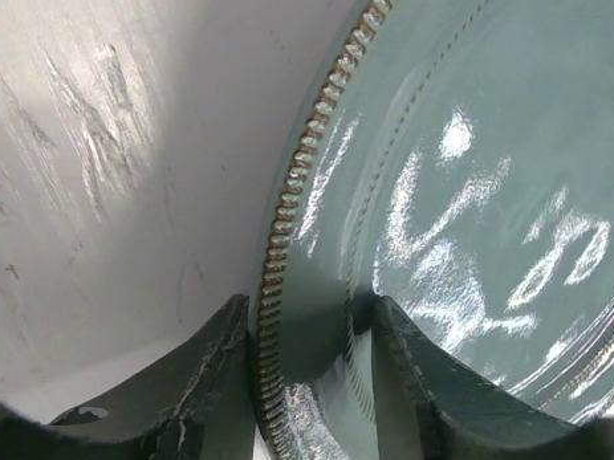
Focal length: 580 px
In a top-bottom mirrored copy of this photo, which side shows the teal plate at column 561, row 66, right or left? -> Right
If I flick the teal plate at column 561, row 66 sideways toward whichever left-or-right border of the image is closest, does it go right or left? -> Right
